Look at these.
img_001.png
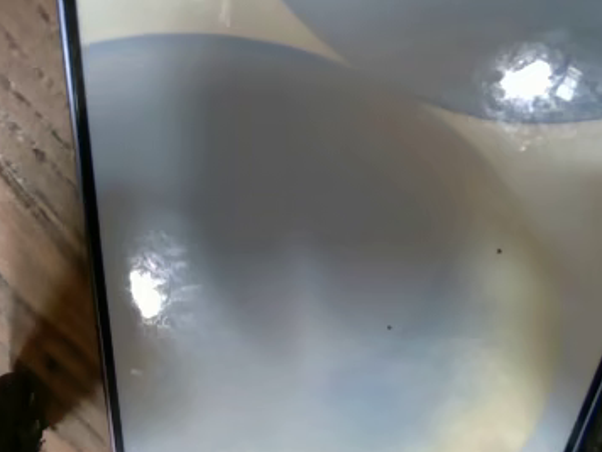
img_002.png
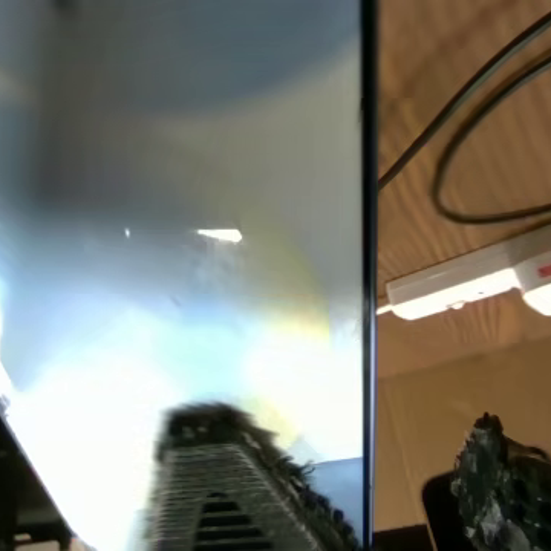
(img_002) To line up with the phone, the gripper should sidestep left.
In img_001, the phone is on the right.
